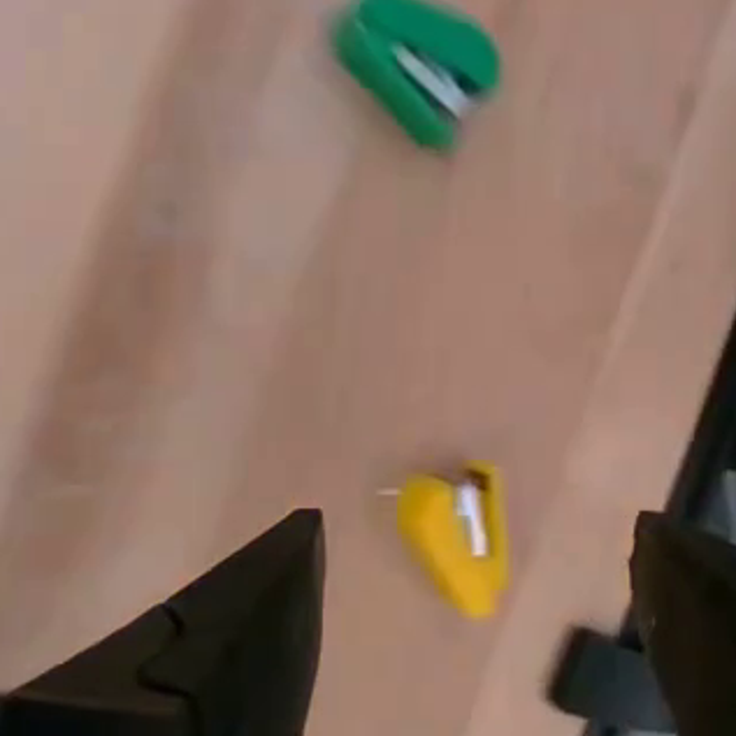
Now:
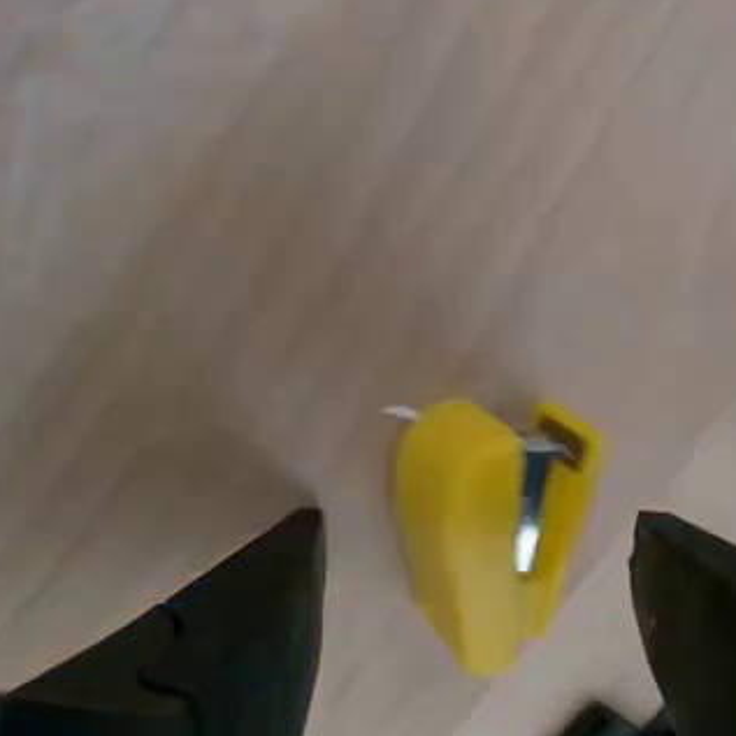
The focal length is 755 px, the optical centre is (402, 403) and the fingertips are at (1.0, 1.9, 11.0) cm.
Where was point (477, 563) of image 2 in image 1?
[451, 558]
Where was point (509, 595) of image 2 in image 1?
[477, 571]
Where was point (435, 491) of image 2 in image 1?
[414, 525]
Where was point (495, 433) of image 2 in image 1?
[440, 487]
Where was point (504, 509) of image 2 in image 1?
[456, 524]
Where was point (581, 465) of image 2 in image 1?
[489, 486]
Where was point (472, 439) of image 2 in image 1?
[428, 494]
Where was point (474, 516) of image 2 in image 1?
[440, 533]
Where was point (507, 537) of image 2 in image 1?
[463, 539]
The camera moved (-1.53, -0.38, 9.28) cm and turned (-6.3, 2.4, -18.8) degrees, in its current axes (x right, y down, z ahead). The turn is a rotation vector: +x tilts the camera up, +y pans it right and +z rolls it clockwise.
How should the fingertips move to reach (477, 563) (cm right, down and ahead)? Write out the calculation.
In image 1: (451, 558)
Lens distortion: small
Without the rotation = (451, 558) rotated by (6.3, -2.4, 18.8) degrees = (381, 477)
Shift in x = 381 − 477 = -96 px
Pixels from centre = 381 − 402 = -21 px
Depth = (focal length × move right − pixels from centre × move ahead) ÷ shift = (755 × (-1.53) − (-21) × 9.28) ÷ (-96) = (-1155.15 − (-194.88)) ÷ (-96) = -960.27 ÷ (-96) = 10.0 cm
Right of the camera = (x − centre x) × depth ÷ focal length = (477 − 402) × 10.0 ÷ 755 = 1.0 cm
Down from the camera = (y − centre y) × depth ÷ focal length = (563 − 403) × 10.0 ÷ 755 = 2.1 cm
Offset = (right, down, depth) − fingertips = (1.0, 2.1, 10.0) − (1.0, 1.9, 11.0) = (0.0, 0.2, -1.0) cm
Between the fingers? yes
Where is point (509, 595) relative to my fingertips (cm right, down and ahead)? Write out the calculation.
In image 1: (477, 571)
Lens distortion: small
Without the rotation = (477, 571) rotated by (6.3, -2.4, 18.8) degrees = (401, 496)
Shift in x = 401 − 509 = -108 px
Pixels from centre = 401 − 402 = -1 px
Depth = (focal length × move right − pixels from centre × move ahead) ÷ shift = (755 × (-1.53) − (-1) × 9.28) ÷ (-108) = (-1155.15 − (-9.28)) ÷ (-108) = -1145.87 ÷ (-108) = 10.6 cm
Right of the camera = (x − centre x) × depth ÷ focal length = (509 − 402) × 10.6 ÷ 755 = 1.5 cm
Down from the camera = (y − centre y) × depth ÷ focal length = (595 − 403) × 10.6 ÷ 755 = 2.7 cm
Offset = (right, down, depth) − fingertips = (1.5, 2.7, 10.6) − (1.0, 1.9, 11.0) = (0.5, 0.8, -0.4) cm
Between the fingers? yes
